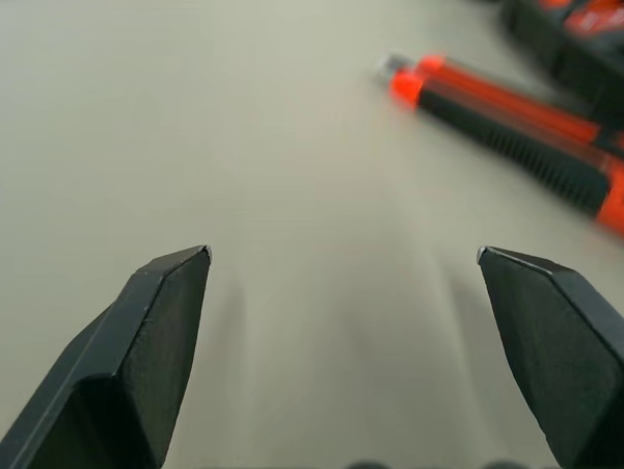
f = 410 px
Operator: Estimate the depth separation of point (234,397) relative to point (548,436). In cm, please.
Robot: 3.7
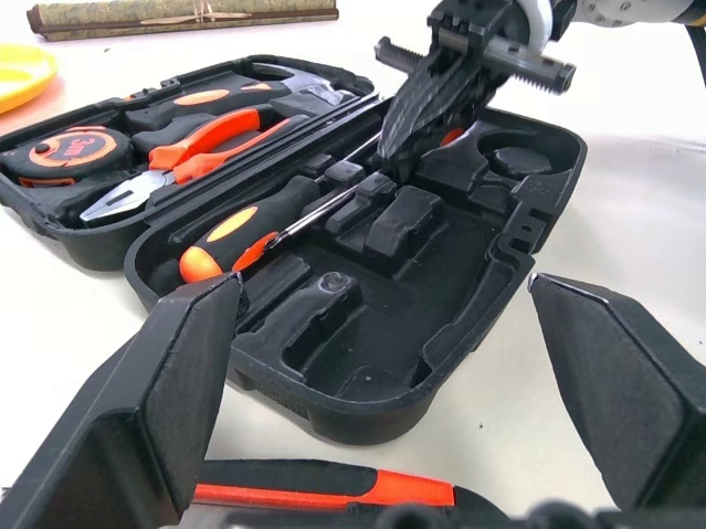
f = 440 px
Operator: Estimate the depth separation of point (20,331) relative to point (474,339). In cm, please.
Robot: 3.0
